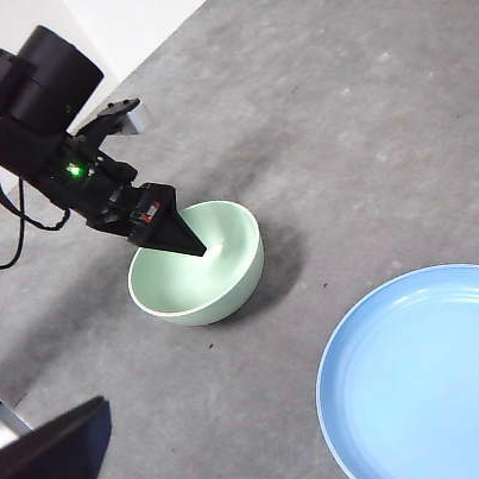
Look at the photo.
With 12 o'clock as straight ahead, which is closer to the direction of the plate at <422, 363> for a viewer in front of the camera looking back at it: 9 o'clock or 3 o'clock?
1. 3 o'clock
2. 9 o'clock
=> 2
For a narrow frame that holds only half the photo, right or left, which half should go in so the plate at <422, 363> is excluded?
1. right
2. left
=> 2
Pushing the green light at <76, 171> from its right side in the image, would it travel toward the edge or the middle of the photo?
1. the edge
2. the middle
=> 1
